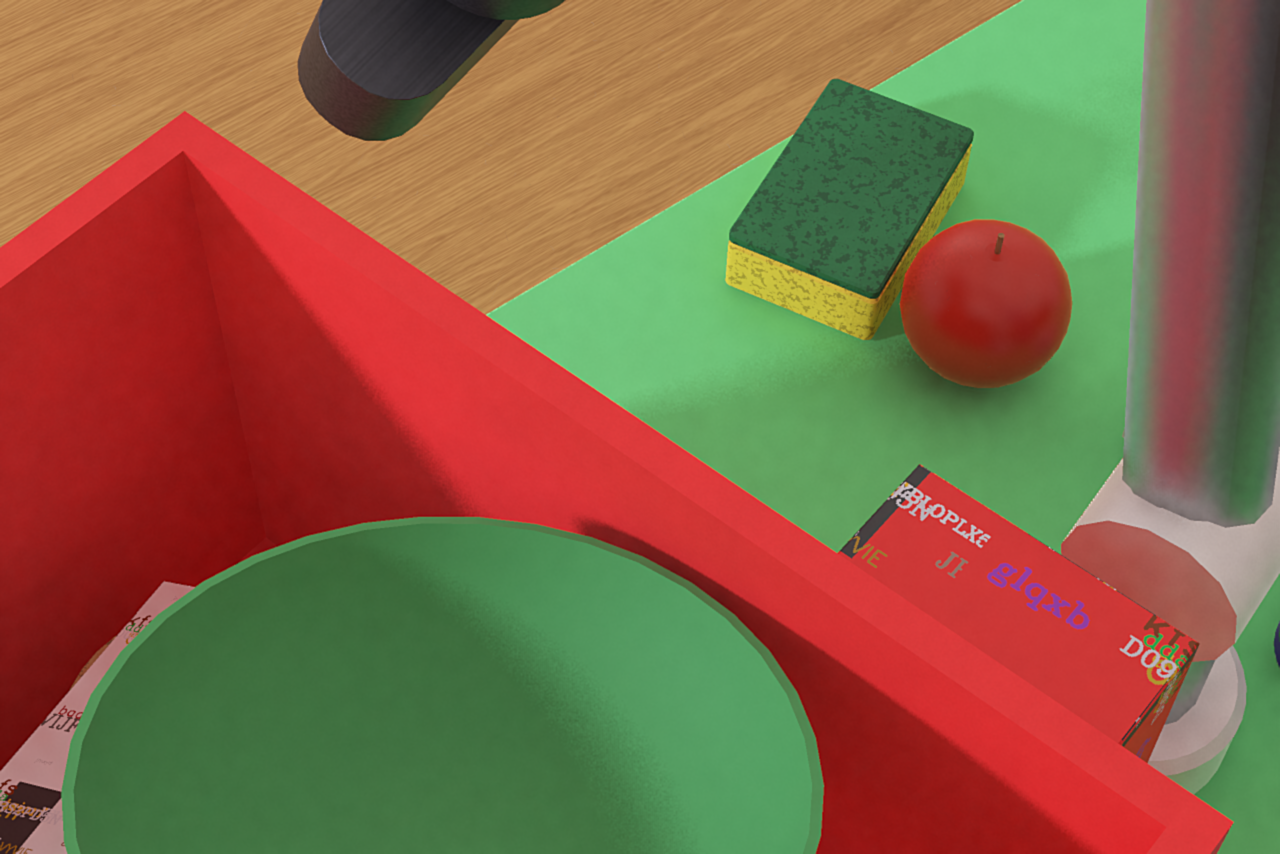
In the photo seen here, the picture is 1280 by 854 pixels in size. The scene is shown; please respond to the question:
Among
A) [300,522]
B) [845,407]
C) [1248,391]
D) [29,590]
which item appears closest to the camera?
[1248,391]

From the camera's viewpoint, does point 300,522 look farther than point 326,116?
Yes

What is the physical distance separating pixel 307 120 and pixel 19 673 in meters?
1.133

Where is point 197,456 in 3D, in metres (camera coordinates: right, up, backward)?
(-0.158, -0.011, -0.782)

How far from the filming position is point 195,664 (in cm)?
60.7

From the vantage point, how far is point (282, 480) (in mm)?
803

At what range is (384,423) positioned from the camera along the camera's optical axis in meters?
0.709

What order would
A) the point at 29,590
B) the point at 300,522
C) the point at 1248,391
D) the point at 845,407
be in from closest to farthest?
the point at 1248,391
the point at 29,590
the point at 300,522
the point at 845,407

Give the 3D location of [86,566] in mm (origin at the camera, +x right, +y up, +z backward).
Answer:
(-193, -49, -763)

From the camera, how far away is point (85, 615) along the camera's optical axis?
2.558 ft

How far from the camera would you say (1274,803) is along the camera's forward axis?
79.7 centimetres

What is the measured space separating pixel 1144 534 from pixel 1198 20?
0.626 ft

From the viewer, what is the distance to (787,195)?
3.030 ft

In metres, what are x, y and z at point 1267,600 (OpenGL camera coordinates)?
(0.243, -0.067, -0.848)

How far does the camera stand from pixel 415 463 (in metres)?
0.713

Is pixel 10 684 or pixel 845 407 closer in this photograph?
pixel 10 684

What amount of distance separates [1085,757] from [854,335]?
381 mm

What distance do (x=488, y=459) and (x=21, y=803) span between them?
17.6 centimetres

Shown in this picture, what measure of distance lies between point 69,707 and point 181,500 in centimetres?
11.2

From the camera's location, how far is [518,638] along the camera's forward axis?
640 millimetres

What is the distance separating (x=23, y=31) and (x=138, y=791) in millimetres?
1449

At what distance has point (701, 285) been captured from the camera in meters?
0.938

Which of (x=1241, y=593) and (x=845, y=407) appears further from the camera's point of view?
(x=845, y=407)
